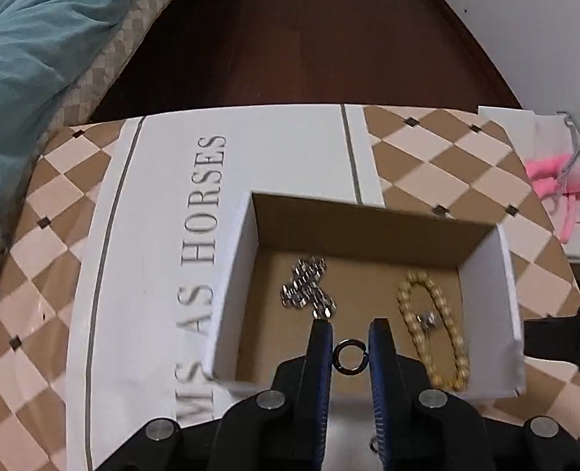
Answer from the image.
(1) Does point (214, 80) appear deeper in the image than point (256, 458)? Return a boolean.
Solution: true
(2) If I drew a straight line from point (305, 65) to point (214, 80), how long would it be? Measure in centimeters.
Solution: 32 centimetres
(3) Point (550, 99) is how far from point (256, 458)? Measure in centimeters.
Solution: 118 centimetres
